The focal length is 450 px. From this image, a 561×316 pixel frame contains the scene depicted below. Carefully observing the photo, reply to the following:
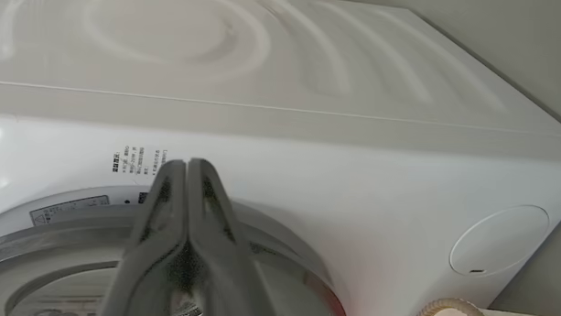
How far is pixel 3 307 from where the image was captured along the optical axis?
0.444 m

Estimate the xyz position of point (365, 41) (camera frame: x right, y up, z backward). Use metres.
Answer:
(0.113, 0.158, -0.635)

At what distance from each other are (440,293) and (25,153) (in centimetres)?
48.8

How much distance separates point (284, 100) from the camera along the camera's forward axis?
45.8cm

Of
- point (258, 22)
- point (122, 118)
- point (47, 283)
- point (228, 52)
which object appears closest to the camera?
point (122, 118)

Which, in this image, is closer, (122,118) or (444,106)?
(122,118)

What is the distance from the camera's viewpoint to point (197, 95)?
1.391 feet

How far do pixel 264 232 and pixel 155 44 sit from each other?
238 mm

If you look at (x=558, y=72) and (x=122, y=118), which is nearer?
(x=122, y=118)

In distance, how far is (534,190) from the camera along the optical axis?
513 millimetres

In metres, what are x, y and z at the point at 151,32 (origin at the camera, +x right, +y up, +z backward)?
(-0.151, 0.149, -0.508)

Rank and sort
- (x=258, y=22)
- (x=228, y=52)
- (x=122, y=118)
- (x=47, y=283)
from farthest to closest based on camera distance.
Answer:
(x=258, y=22)
(x=228, y=52)
(x=47, y=283)
(x=122, y=118)

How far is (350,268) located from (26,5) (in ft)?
1.597

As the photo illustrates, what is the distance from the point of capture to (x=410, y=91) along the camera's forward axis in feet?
1.761

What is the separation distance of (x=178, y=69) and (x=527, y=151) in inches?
13.75

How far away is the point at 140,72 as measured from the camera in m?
0.431

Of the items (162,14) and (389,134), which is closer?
(389,134)

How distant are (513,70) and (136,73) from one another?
0.487m

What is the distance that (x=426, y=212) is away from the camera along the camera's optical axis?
500 mm

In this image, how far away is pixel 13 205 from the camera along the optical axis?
39.2 cm

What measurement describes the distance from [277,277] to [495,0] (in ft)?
1.634

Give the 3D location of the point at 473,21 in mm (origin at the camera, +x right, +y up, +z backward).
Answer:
(276, 201, -709)

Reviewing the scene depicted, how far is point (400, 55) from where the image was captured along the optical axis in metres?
0.620
